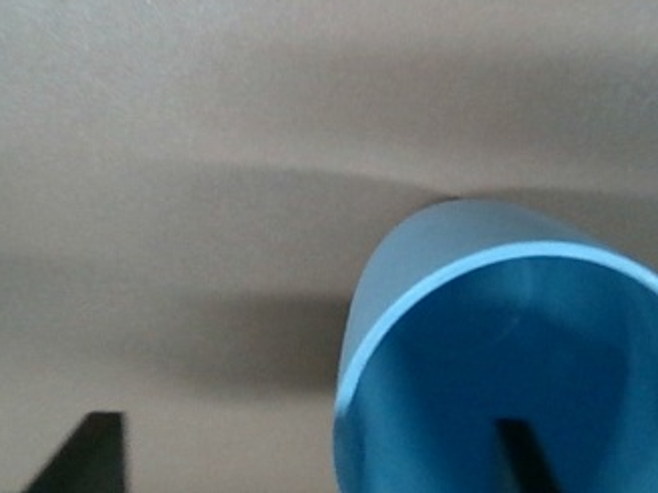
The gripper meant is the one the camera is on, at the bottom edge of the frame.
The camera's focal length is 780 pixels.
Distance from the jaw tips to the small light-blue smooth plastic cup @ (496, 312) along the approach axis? 3.7 inches
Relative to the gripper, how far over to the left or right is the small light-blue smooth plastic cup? right by 2.2 inches
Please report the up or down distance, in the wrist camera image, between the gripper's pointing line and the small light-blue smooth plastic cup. up by 0.4 inches
